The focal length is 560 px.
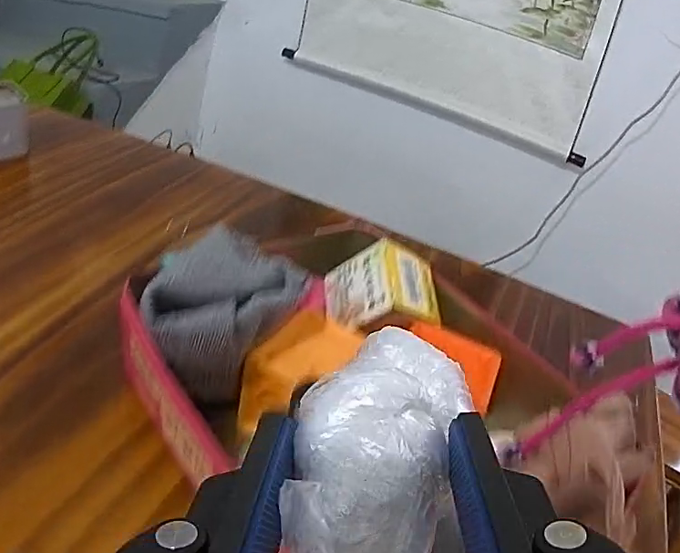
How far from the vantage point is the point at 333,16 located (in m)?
1.29

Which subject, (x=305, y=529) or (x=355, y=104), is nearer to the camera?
(x=305, y=529)

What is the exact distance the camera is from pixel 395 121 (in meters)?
1.33

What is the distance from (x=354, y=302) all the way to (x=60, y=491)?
187 mm

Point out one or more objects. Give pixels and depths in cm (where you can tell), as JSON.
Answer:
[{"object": "red box", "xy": [172, 418], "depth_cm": 24.1}, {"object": "crumpled clear plastic bag", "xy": [377, 445]}, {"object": "yellow carton", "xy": [386, 281], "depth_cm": 30.2}]

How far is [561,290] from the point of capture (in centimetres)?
129.3

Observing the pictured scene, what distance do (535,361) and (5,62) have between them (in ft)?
5.51

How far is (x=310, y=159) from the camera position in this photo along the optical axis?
1.49 metres

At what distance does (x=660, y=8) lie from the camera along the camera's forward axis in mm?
932

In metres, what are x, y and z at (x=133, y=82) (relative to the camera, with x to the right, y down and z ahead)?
(-0.540, -0.501, 1.329)

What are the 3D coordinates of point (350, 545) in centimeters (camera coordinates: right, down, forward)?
(0.2, 5.3, 10.1)

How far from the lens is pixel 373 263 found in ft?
1.04

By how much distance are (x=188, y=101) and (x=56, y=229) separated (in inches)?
48.92

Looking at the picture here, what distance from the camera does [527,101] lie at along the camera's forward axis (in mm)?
1157

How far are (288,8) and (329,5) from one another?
12.4 cm

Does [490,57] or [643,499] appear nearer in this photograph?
[643,499]

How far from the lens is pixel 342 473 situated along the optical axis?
0.343 ft

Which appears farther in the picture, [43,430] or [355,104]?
[355,104]
